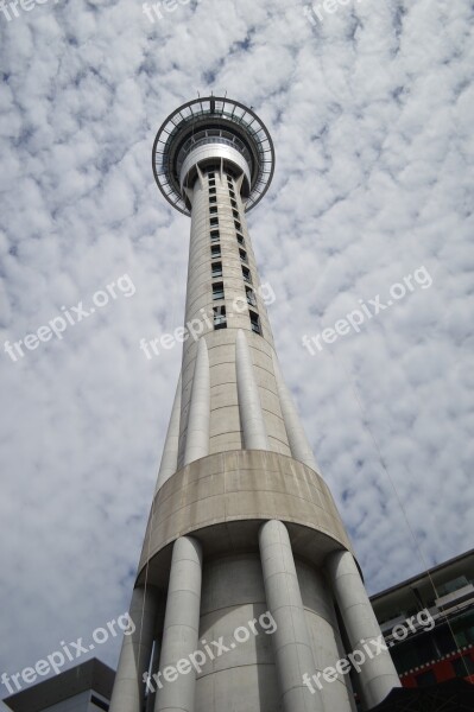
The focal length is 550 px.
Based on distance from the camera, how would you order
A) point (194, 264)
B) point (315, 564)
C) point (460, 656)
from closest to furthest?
point (315, 564)
point (460, 656)
point (194, 264)

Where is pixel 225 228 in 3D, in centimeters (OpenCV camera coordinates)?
(-106, -1142, 4916)

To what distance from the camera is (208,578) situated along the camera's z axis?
82.7 feet

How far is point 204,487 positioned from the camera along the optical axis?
25.8 m

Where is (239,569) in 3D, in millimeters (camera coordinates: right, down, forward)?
(108, 9738, 25094)

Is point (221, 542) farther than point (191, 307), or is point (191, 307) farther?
point (191, 307)

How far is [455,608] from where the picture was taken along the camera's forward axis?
42.0 metres

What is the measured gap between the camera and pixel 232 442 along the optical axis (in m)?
30.0

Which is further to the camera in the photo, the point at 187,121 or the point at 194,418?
the point at 187,121

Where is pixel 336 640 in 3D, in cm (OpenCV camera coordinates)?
(439, 1251, 2416)

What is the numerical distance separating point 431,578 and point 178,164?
5066cm

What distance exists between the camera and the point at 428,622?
138 ft

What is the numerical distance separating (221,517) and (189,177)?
4508cm

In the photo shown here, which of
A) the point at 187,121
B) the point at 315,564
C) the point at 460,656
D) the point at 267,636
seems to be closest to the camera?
the point at 267,636

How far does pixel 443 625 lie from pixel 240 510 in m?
26.2

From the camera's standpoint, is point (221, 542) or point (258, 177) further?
point (258, 177)

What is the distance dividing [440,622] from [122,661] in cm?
2800

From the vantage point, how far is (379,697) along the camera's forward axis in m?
20.0

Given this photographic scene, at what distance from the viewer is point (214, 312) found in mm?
40000

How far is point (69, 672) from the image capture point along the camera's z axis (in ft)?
146

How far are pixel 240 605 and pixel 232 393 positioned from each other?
12.6m

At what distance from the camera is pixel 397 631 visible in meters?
43.5

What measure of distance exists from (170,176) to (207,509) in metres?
49.2
